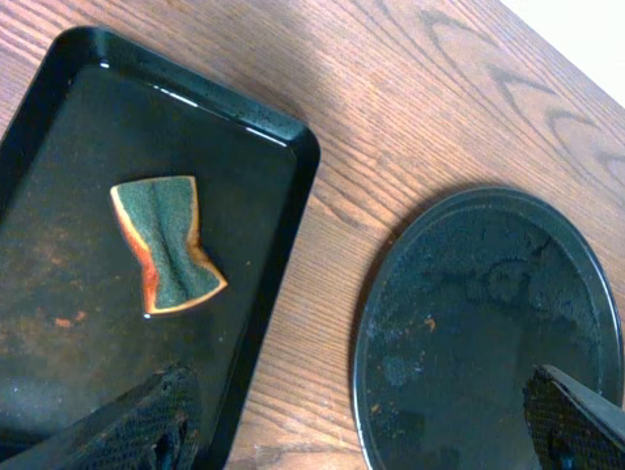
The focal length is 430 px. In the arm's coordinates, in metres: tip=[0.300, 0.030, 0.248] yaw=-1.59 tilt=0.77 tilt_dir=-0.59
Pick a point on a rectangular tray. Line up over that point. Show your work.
Rectangular tray: pixel (51, 341)
Spot straight below the gripper: (201, 329)
Error right in the picture ≈ -0.093 m
Error up in the picture ≈ -0.007 m
Picture right, in the arm's axes = (cos(yaw), sin(yaw)) = (cos(-1.59), sin(-1.59)) = (-0.019, -1.000)
Picture up, in the arm's axes = (-sin(yaw), cos(yaw)) = (1.000, -0.019)
Move = error right × picture right + error up × picture up = -0.093 × (-0.019, -1.000) + (-0.007) × (1.000, -0.019) = (-0.005, 0.093) m
Goal = tip + move = (0.300, 0.030) + (-0.005, 0.093) = (0.295, 0.123) m
Length of the move = √((-0.005)² + 0.093²) = 0.093 m
Lined up already (within 0.02 m)? 0.093 ≥ 0.02, so no
